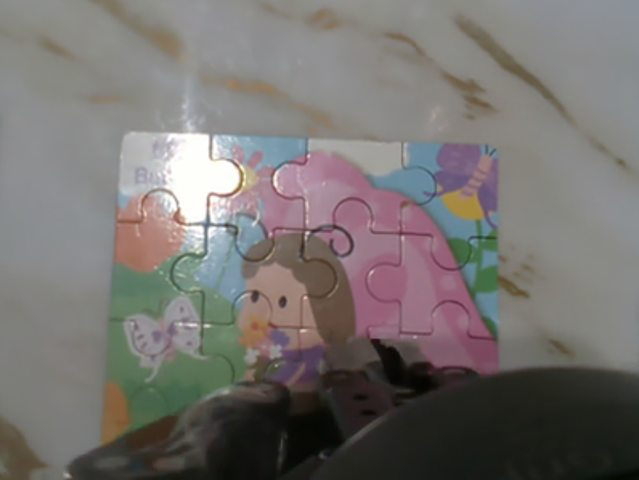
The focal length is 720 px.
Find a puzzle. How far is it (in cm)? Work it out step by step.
Location: (302, 244)
Opposite edges: (112, 286), (495, 290)
Span in the image = sqrt((495 - 112)**2 + (290 - 286)**2) = 383 px
Real span ~ 11.9 cm
Depth = focal length * real span / span in the image = 720 * 11.9 / 383 = 22.4 cm
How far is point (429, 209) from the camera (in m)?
0.229
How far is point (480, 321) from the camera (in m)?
0.224
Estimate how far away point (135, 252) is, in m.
0.229
